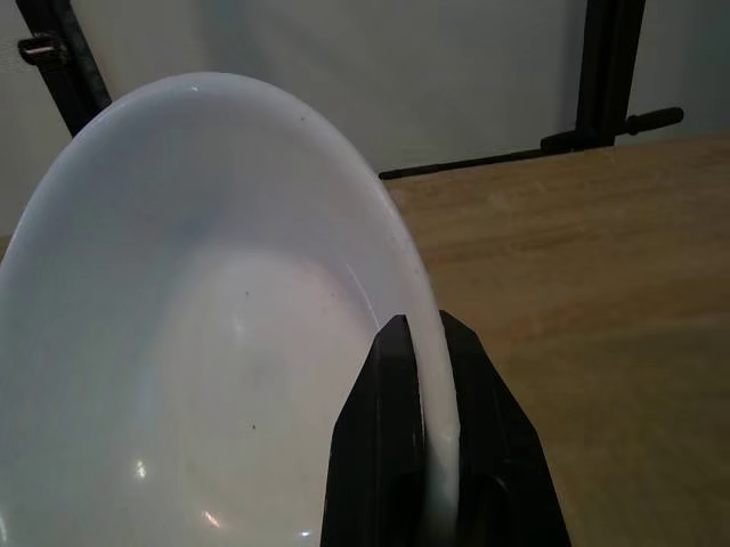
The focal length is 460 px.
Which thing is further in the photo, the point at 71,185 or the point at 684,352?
the point at 684,352

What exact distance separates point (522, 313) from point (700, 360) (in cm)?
8.4

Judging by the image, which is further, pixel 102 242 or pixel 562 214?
pixel 562 214

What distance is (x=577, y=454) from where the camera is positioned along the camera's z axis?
18.4cm

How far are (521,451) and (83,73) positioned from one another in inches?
35.98

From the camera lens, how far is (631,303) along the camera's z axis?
0.833ft

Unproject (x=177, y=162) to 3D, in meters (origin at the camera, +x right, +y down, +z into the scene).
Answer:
(-0.051, -0.029, 0.125)

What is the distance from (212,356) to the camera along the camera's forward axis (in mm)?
142

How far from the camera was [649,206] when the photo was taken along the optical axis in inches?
13.29

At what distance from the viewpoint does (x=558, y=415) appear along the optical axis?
0.660 feet

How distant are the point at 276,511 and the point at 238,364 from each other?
4.2 centimetres

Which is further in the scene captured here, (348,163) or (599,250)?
(599,250)

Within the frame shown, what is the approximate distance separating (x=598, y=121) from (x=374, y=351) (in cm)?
87.7

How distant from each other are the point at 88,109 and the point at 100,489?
0.810 meters

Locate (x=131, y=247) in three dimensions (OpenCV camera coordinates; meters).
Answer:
(-0.072, -0.006, 0.141)

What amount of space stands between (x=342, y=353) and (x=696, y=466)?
0.153 meters

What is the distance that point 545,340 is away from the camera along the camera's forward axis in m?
0.242

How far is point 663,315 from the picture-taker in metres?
0.242

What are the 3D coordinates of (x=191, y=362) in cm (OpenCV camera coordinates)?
(-5.5, 3.0, 14.5)

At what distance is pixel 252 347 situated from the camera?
0.444 feet

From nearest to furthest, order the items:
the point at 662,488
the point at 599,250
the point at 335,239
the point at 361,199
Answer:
the point at 361,199
the point at 335,239
the point at 662,488
the point at 599,250

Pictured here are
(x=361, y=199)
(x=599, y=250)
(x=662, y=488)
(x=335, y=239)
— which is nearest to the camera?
(x=361, y=199)

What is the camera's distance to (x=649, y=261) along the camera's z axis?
0.927ft
